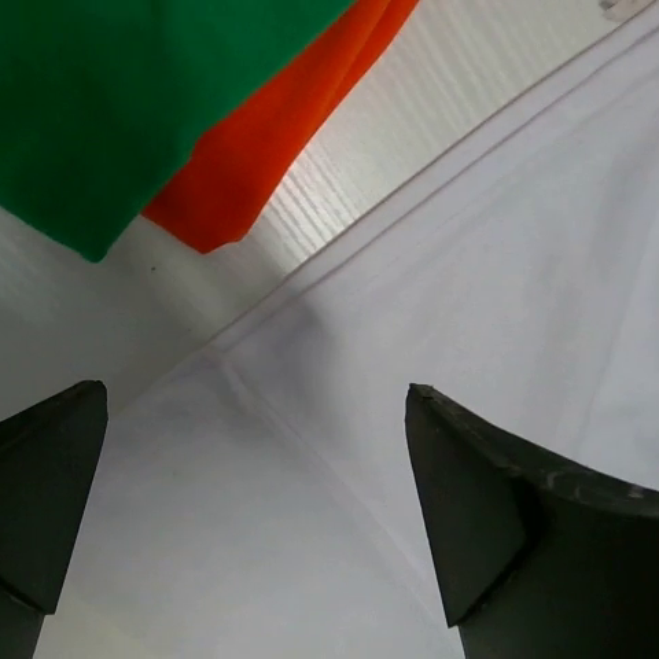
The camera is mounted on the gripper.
To line up with the green t-shirt at (50, 96), the gripper must shift left.
To grasp the white shirt at (504, 275), the jaws have to slide right.
The axial distance from the jaws to the white shirt at (504, 275) is 7 centimetres.
Ignoring sideways offset, the green t-shirt at (50, 96) is ahead of the fingertips along the tool axis by 4 centimetres.
